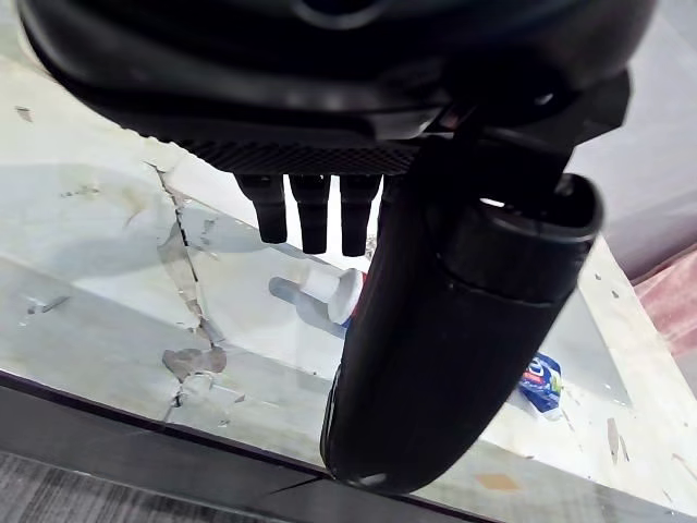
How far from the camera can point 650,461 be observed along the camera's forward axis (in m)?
0.27

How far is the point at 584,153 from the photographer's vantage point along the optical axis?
0.57 metres

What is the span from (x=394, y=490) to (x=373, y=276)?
58 mm

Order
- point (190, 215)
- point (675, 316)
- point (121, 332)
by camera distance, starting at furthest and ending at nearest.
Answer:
point (675, 316) → point (190, 215) → point (121, 332)

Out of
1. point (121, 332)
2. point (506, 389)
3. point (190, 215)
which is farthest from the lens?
point (190, 215)

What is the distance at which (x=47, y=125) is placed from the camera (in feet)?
0.64

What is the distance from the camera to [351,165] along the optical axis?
0.07 m

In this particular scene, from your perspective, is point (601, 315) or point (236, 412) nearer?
point (236, 412)

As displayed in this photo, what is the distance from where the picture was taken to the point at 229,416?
22.2 cm

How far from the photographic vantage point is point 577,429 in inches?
10.02

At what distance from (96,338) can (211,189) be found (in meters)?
0.11

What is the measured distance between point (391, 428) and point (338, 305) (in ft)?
0.43

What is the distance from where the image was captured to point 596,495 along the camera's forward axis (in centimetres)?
24.7

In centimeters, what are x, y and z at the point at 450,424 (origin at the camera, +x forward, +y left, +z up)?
(6.8, -1.8, -3.1)

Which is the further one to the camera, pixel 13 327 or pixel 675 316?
pixel 675 316

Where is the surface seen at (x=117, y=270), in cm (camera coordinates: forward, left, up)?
(16.6, 12.4, 0.2)

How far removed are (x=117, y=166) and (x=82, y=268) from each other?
79 mm

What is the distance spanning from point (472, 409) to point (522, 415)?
20.7 centimetres

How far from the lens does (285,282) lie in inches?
8.21

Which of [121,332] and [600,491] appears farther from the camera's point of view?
[600,491]

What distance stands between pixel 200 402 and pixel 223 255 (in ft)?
0.31

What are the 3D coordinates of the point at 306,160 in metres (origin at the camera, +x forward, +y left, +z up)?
(0.074, 0.013, 0.025)

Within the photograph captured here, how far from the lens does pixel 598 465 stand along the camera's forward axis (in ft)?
0.79
